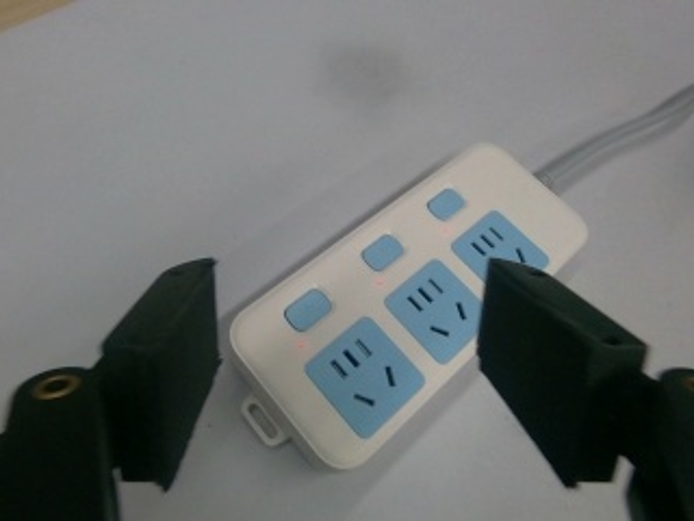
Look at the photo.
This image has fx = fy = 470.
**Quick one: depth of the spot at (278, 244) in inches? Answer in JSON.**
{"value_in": 9.0}

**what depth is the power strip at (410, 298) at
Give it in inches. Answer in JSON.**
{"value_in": 7.7}

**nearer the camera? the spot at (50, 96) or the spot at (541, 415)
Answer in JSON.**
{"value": "spot at (541, 415)"}

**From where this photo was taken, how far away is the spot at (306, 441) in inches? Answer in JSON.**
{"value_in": 6.5}

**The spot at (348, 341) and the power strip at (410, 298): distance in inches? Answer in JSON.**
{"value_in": 1.3}

